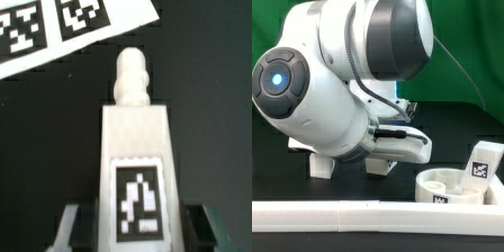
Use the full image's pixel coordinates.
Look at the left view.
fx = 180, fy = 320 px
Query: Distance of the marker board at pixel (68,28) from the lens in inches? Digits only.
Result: 6.8
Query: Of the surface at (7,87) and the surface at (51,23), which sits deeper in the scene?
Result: surface at (51,23)
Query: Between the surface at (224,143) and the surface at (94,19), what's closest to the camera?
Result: surface at (224,143)
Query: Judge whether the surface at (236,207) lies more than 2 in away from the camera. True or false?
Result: True
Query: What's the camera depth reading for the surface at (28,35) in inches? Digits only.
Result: 6.5
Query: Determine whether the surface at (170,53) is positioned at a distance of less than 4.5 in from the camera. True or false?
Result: False
